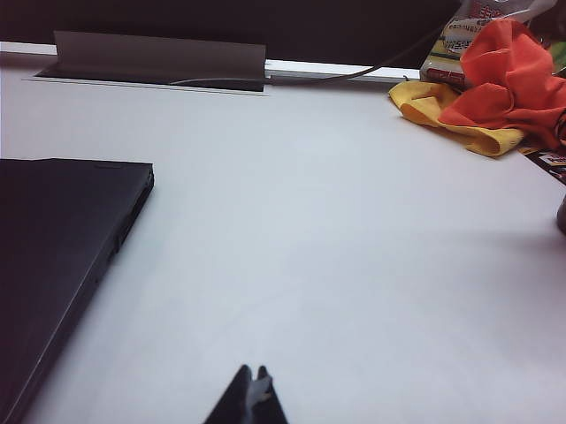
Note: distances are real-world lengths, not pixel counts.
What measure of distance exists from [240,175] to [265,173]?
27 millimetres

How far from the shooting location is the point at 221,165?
1.467 ft

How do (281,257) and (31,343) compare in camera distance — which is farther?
(281,257)

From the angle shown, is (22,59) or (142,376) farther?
(22,59)

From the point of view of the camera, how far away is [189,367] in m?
0.237

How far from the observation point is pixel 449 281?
313 millimetres

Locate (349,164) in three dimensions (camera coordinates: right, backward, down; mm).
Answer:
(72, -469, -54)

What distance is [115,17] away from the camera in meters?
0.707

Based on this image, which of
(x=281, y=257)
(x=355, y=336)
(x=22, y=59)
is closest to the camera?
(x=355, y=336)

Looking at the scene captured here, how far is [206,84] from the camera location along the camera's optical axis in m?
0.684

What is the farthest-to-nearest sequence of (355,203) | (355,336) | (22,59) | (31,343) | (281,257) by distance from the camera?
(22,59)
(355,203)
(281,257)
(355,336)
(31,343)

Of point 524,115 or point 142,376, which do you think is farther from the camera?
point 524,115

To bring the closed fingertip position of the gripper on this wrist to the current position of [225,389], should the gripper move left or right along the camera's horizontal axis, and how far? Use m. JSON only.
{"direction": "left", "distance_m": 0.027}

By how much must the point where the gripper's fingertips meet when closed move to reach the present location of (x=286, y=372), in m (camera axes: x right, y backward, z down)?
(0.008, -0.142, 0.058)

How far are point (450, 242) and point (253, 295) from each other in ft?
0.602

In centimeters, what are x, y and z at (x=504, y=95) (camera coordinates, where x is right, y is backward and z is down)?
(28.7, -53.6, -15.3)

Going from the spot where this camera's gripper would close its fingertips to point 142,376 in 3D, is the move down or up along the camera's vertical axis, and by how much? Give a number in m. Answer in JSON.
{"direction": "down", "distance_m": 0.058}

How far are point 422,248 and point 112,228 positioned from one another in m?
0.250

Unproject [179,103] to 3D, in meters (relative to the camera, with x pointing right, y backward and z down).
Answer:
(-0.162, -0.599, -0.159)

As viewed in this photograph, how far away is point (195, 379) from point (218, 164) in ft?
0.868

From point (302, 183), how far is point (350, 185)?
52mm

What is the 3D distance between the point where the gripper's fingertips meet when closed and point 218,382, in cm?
15.1

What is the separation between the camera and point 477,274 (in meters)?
0.322

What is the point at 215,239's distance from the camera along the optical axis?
337 mm

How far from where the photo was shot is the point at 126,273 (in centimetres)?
29.8

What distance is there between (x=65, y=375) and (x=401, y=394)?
0.625 feet

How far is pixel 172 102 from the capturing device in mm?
601
